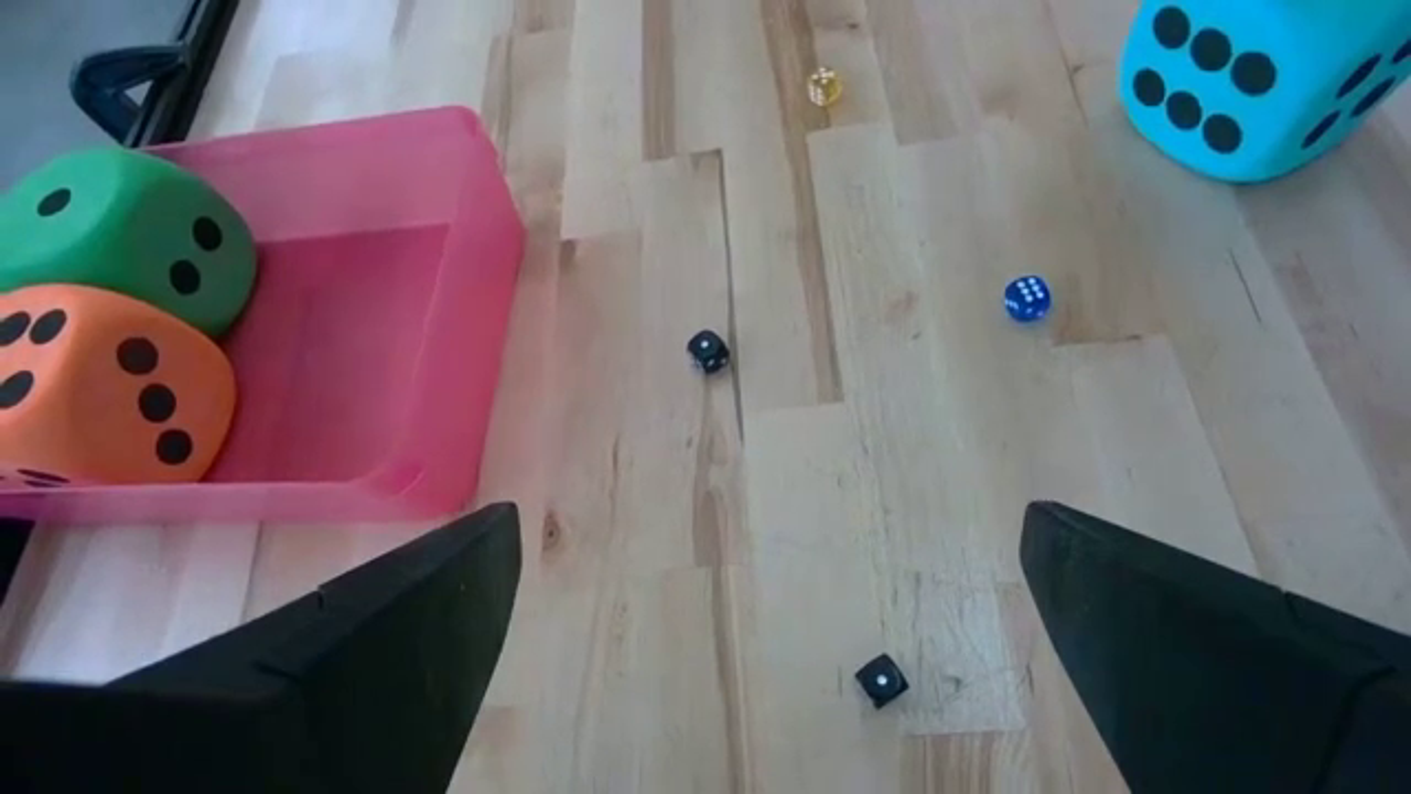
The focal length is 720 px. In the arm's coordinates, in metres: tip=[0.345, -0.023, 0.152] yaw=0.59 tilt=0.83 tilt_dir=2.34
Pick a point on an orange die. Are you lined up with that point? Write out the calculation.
Orange die: pixel (115, 376)
Where the gripper would land, going straight down: (830, 663)
Error right in the image ≈ -0.286 m
Error up in the image ≈ 0.112 m
Image right, in the arm's axes = (cos(yaw), sin(yaw)) = (cos(0.59), sin(0.59)) = (0.831, 0.556)
Image up, in the arm's axes = (-sin(yaw), cos(yaw)) = (-0.556, 0.831)
Move = error right * image right + error up * image up = -0.286 * (0.831, 0.556) + 0.112 * (-0.556, 0.831) = (-0.300, -0.066) m
Goal = tip + move = (0.345, -0.023) + (-0.300, -0.066) = (0.045, -0.089) m
Length of the move = sqrt((-0.300)^2 + (-0.066)^2) = 0.307 m
Lined up (within 0.02 m)? 0.307 >= 0.02, so no
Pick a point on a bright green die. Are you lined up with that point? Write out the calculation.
Bright green die: pixel (115, 223)
Where the gripper would land, going straight down: (830, 663)
Error right in the image ≈ -0.304 m
Error up in the image ≈ 0.186 m
Image right, in the arm's axes = (cos(yaw), sin(yaw)) = (cos(0.59), sin(0.59)) = (0.831, 0.556)
Image up, in the arm's axes = (-sin(yaw), cos(yaw)) = (-0.556, 0.831)
Move = error right * image right + error up * image up = -0.304 * (0.831, 0.556) + 0.186 * (-0.556, 0.831) = (-0.356, -0.014) m
Goal = tip + move = (0.345, -0.023) + (-0.356, -0.014) = (-0.011, -0.037) m
Length of the move = sqrt((-0.356)^2 + (-0.014)^2) = 0.356 m
Lined up (within 0.02 m)? 0.356 >= 0.02, so no
